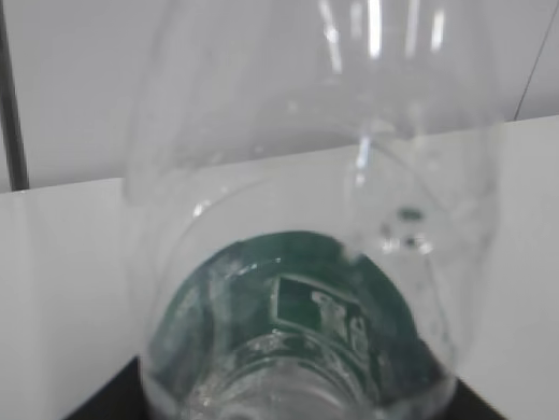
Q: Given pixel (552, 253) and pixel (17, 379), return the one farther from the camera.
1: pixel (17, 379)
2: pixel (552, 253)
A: 2
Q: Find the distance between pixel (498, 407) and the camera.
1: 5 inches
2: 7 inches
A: 2
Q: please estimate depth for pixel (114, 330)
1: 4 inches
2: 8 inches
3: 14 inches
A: 2
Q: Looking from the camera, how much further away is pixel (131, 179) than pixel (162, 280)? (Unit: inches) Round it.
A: 3 inches
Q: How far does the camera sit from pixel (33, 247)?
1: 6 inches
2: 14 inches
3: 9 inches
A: 3
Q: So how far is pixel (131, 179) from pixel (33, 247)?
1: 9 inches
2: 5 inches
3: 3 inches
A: 3
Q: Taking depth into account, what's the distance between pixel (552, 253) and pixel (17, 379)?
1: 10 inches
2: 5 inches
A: 1
